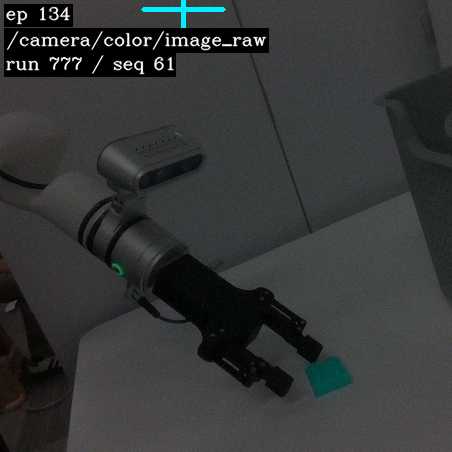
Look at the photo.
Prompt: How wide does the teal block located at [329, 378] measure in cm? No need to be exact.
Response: 3 cm

